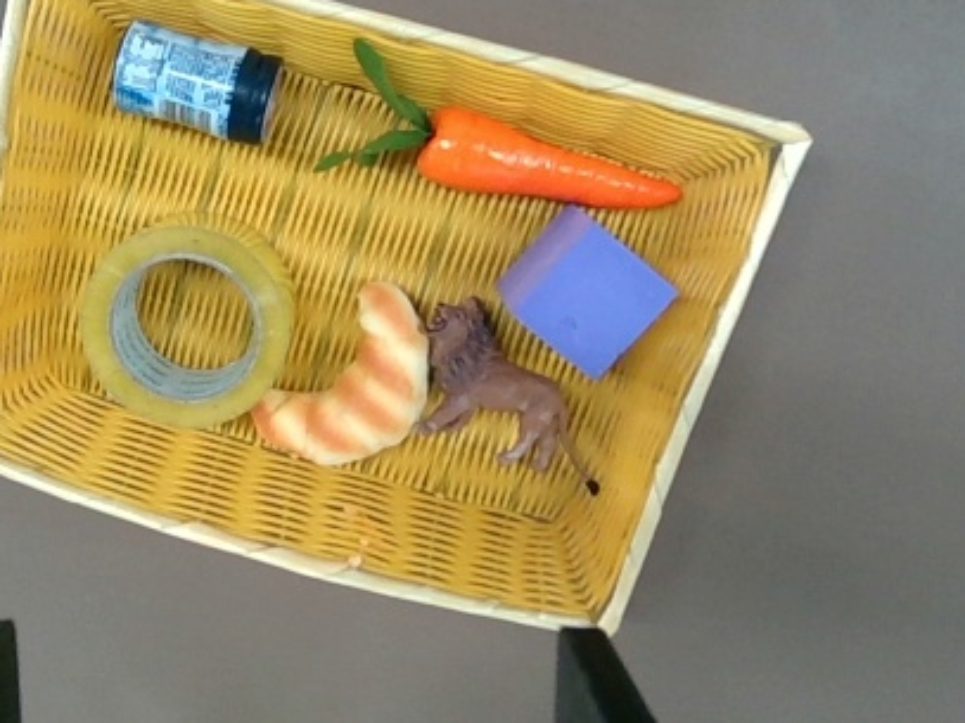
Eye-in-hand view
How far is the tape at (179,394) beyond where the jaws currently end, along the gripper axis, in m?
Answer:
Looks like 0.345 metres.
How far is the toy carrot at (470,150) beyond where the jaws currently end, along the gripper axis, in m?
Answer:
Looks like 0.322 metres.
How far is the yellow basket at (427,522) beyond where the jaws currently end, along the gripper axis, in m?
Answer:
Looks like 0.359 metres.
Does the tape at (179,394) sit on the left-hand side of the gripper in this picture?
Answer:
Yep
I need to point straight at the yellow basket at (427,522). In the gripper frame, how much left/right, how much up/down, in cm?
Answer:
You'd move 5.5 centimetres to the right and 10.4 centimetres down.
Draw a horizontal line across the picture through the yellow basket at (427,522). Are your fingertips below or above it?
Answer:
The fingertips appear below the yellow basket at (427,522) in the picture.
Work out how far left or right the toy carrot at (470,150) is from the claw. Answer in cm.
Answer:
From here, 7.2 centimetres to the right.
